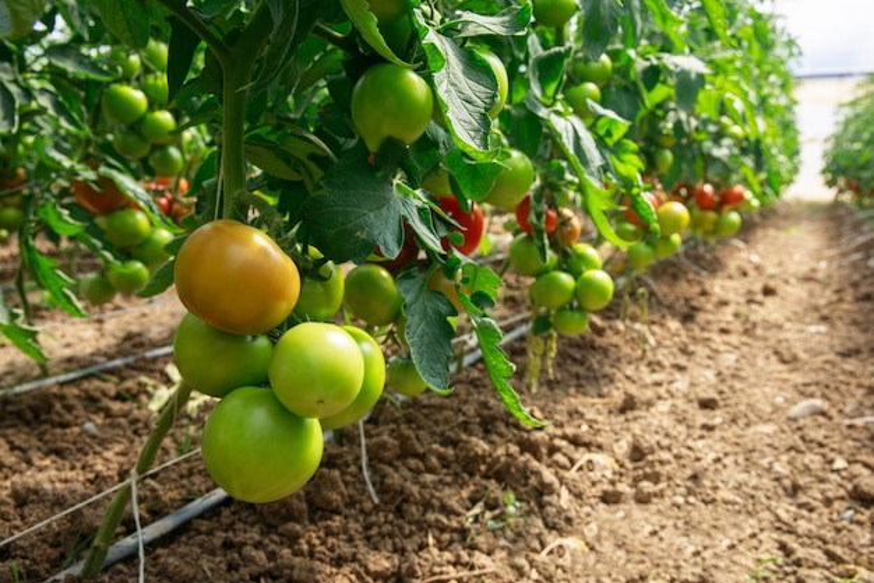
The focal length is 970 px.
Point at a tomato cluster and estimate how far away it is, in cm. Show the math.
Position in the image: (268, 368)
Edges: (249, 225), (293, 491)
Apparent size = sqrt((293 - 249)**2 + (491 - 225)**2) = 270 px
Physical size ~ 16.3 cm
Distance = focal length * physical size / apparent size = 970 * 16.3 / 270 = 58.6 cm
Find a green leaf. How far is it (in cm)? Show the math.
Position in the image: (462, 92)
Edges: (439, 32), (485, 160)
Apparent size = sqrt((485 - 439)**2 + (160 - 32)**2) = 136 px
Physical size ~ 8.4 cm
Distance = focal length * physical size / apparent size = 970 * 8.4 / 136 = 59.9 cm
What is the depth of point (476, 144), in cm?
59.4
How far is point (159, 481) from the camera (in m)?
1.142
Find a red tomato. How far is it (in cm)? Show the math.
Position in the image: (465, 224)
Edges: (453, 197), (475, 249)
Apparent size = sqrt((475 - 453)**2 + (249 - 197)**2) = 56 px
Physical size ~ 5.3 cm
Distance = focal length * physical size / apparent size = 970 * 5.3 / 56 = 91.8 cm
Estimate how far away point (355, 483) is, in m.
1.142
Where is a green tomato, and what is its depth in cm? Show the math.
Position in the image: (260, 446)
Edges: (205, 422), (314, 471)
Apparent size = sqrt((314 - 205)**2 + (471 - 422)**2) = 120 px
Physical size ~ 7.2 cm
Distance = focal length * physical size / apparent size = 970 * 7.2 / 120 = 58.2 cm
